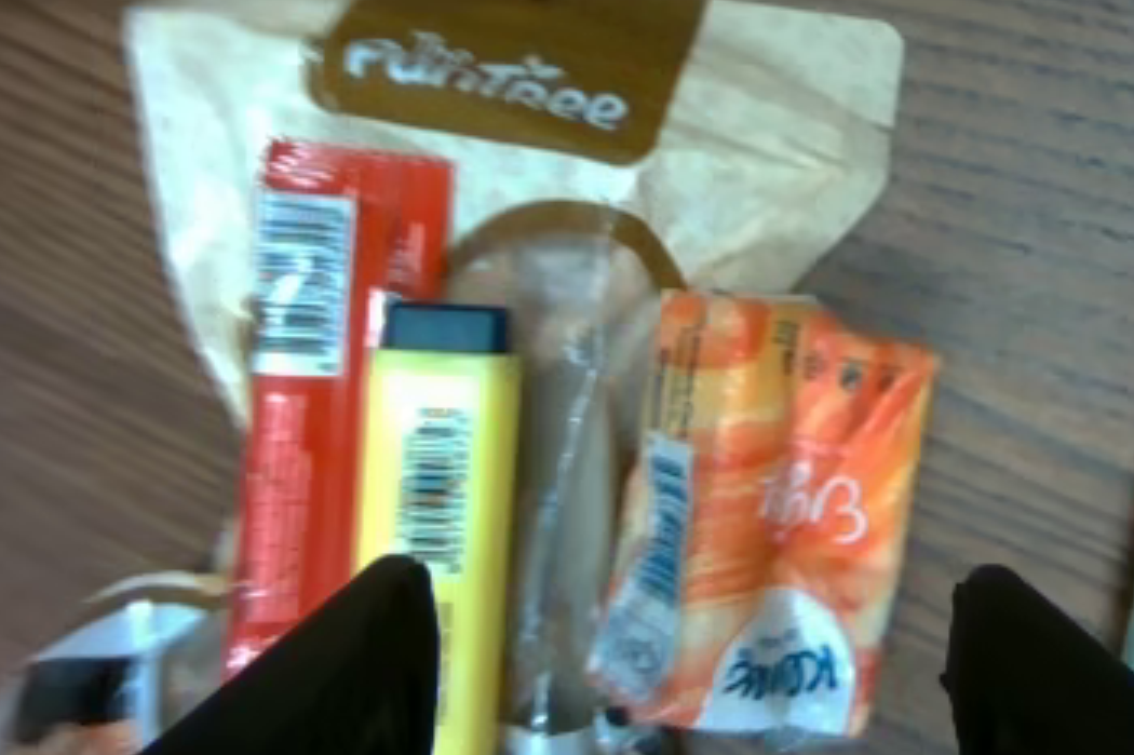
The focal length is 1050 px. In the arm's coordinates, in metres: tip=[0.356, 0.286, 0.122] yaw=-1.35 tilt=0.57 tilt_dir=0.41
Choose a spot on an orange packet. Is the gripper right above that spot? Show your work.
Orange packet: at (788, 400)
Spot straight below the gripper: (763, 501)
Offset right in the picture ≈ 0.004 m
Offset up in the picture ≈ 0.017 m
Picture right, in the arm's axes = (cos(yaw), sin(yaw)) = (cos(-1.35), sin(-1.35)) = (0.219, -0.976)
Picture up, in the arm's axes = (-sin(yaw), cos(yaw)) = (0.976, 0.219)
Move = offset right × picture right + offset up × picture up = 0.004 × (0.219, -0.976) + 0.017 × (0.976, 0.219) = (0.017, 0.000) m
Goal = tip + move = (0.356, 0.286) + (0.017, 0.000) = (0.373, 0.286) m
Length of the move = √(0.017² + 0.000²) = 0.017 m
Lined up (within 0.02 m)? 0.017 < 0.02, so yes
